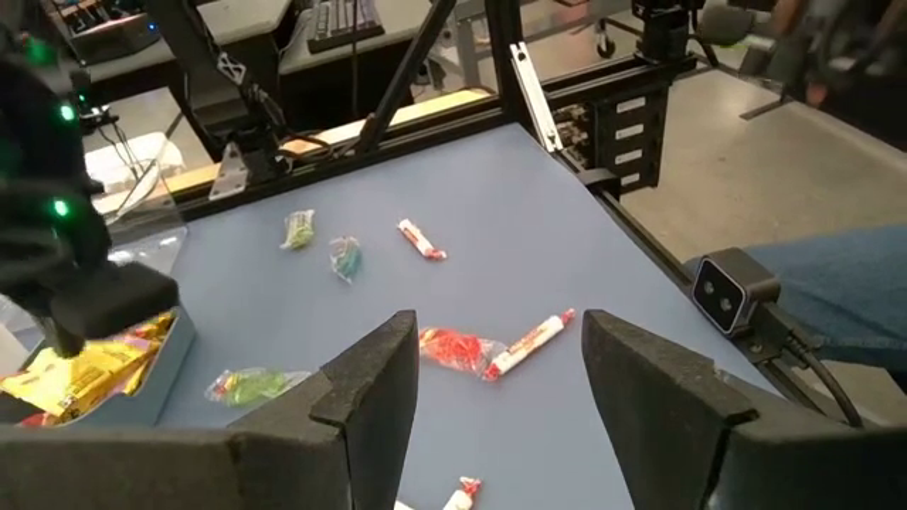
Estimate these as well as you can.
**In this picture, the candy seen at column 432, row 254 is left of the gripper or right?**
From what I can see, left.

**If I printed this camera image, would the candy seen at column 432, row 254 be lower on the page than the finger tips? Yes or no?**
No.

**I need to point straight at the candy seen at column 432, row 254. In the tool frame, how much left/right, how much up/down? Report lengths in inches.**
The gripper should go 1.4 in left and 3.7 in down.

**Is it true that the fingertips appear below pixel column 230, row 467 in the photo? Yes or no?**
No.

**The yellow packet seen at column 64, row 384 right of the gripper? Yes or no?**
no

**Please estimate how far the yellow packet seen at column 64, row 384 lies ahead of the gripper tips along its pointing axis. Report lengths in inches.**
7.7 in forward.

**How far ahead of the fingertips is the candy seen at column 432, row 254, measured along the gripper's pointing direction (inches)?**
Still 13.1 in.

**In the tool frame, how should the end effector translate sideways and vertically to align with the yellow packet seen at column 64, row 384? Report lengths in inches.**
Move 12.2 in left and 6.0 in down.

